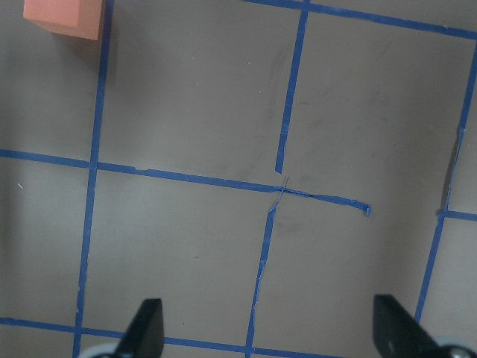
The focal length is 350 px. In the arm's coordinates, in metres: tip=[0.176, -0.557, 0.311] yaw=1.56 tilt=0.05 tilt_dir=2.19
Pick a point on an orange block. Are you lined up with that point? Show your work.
Orange block: pixel (73, 18)
Going straight down, the gripper lands at: (241, 206)
Offset right in the picture ≈ -0.182 m
Offset up in the picture ≈ 0.221 m
Picture right, in the arm's axes = (cos(yaw), sin(yaw)) = (cos(1.56), sin(1.56)) = (0.011, 1.000)
Picture up, in the arm's axes = (-sin(yaw), cos(yaw)) = (-1.000, 0.011)
Move = offset right × picture right + offset up × picture up = -0.182 × (0.011, 1.000) + 0.221 × (-1.000, 0.011) = (-0.223, -0.180) m
Goal = tip + move = (0.176, -0.557) + (-0.223, -0.180) = (-0.047, -0.737) m
Length of the move = √((-0.223)² + (-0.180)²) = 0.287 m
Lined up (within 0.02 m)? 0.287 ≥ 0.02, so no
